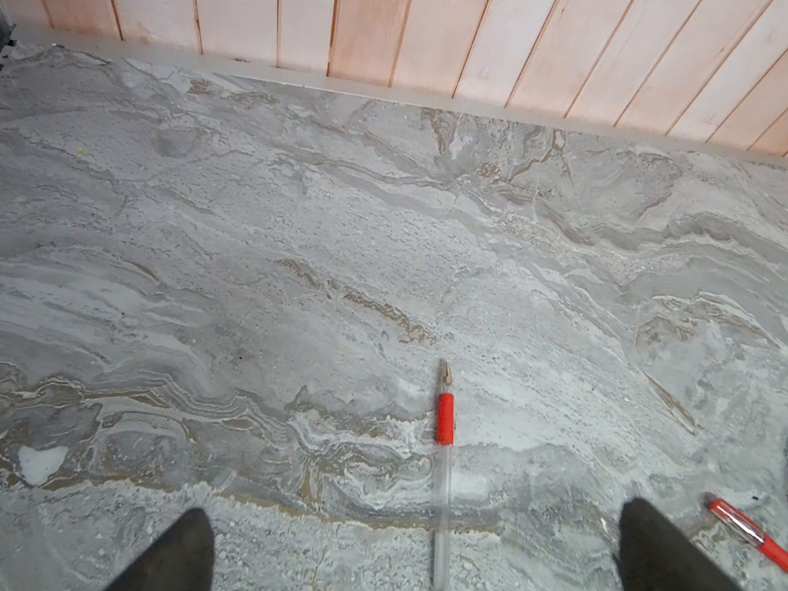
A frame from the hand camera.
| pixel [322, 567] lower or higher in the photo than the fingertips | lower |
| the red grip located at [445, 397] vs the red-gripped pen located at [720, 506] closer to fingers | red grip |
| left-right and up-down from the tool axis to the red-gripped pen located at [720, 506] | 8.0 inches right, 7.5 inches down |
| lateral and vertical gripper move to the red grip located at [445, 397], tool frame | 0.7 inches right, 4.9 inches down |
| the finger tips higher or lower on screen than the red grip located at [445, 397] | lower |
